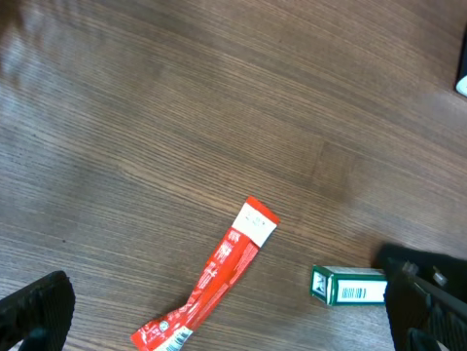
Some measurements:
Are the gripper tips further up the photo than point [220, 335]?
yes

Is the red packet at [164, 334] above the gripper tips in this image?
no

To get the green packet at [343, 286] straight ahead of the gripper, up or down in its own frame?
down

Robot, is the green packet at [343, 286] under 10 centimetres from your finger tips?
no

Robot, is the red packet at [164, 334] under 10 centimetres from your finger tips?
no

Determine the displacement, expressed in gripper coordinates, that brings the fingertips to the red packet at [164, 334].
left by 5.0 centimetres, down by 14.0 centimetres, forward by 9.0 centimetres

